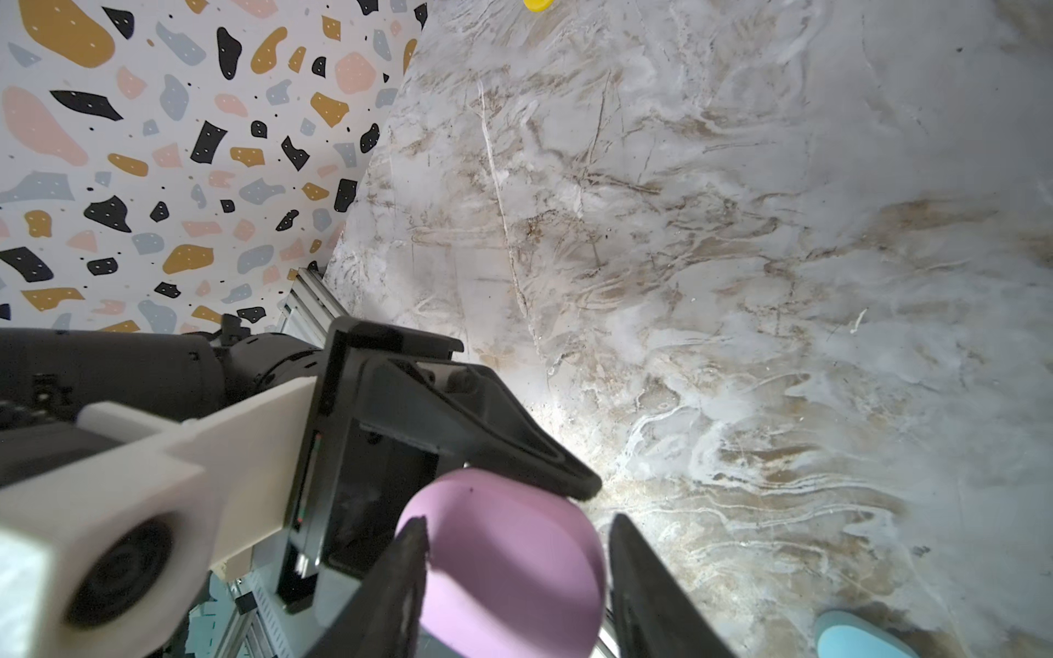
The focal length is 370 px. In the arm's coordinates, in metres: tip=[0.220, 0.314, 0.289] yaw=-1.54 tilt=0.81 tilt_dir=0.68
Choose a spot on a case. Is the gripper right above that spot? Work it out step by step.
Case: pixel (513, 569)
Where the gripper would land: (514, 536)
Gap right in the image ≈ 0.000 m
Gap up in the image ≈ -0.007 m
Image right, in the arm's axes = (cos(yaw), sin(yaw)) = (cos(-1.54), sin(-1.54)) = (0.031, -1.000)
Image up, in the arm's axes = (-sin(yaw), cos(yaw)) = (1.000, 0.031)
Move = gap right × image right + gap up × image up = 0.000 × (0.031, -1.000) + (-0.007) × (1.000, 0.031) = (-0.007, 0.000) m
Target = tip + move = (0.220, 0.314) + (-0.007, 0.000) = (0.213, 0.314) m
Distance to move = √((-0.007)² + 0.000²) = 0.007 m
Lined up (within 0.02 m)? 0.007 < 0.02, so yes
